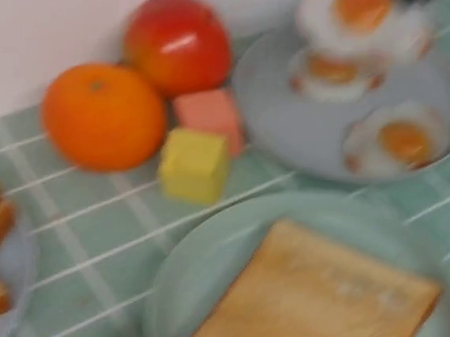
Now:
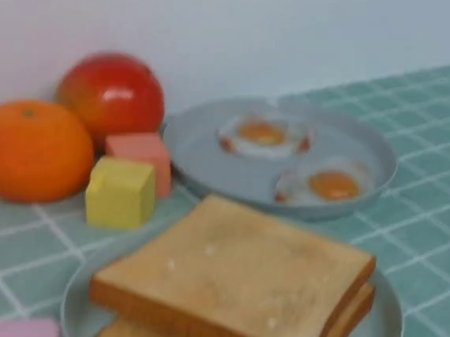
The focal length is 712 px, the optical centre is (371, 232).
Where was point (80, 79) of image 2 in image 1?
[144, 33]
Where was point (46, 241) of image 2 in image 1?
[128, 221]
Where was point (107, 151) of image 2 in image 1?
[178, 115]
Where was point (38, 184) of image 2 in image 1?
[117, 159]
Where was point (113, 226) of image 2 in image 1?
[191, 201]
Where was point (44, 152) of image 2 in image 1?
[121, 130]
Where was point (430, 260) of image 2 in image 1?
out of view
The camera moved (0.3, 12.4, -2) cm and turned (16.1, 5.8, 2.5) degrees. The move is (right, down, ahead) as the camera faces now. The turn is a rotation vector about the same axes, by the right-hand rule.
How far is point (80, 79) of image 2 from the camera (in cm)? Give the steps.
Same point in image 1: (144, 33)
Lens distortion: small
Without the rotation = (144, 33) rotated by (-16.1, -5.8, -2.5) degrees = (67, 246)
Shift in y = 246 − 79 = 167 px
Pixels from centre = 246 − 232 = 14 px
Depth = (focal length × move down − pixels from centre × move ahead) ÷ shift = (712 × 12.4 − 14 × (-2)) ÷ 167 = (8828.8 − (-28)) ÷ 167 = 8856.8 ÷ 167 = 53.0 cm
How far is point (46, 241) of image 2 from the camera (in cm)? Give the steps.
Same point in image 1: (128, 221)
Lens distortion: small
Without the rotation = (128, 221) rotated by (-16.1, -5.8, -2.5) degrees = (37, 443)
Shift in y = 443 − 241 = 202 px
Pixels from centre = 443 − 232 = 211 px
Depth = (focal length × move down − pixels from centre × move ahead) ÷ shift = (712 × 12.4 − 211 × (-2)) ÷ 202 = (8828.8 − (-422)) ÷ 202 = 9250.8 ÷ 202 = 45.8 cm
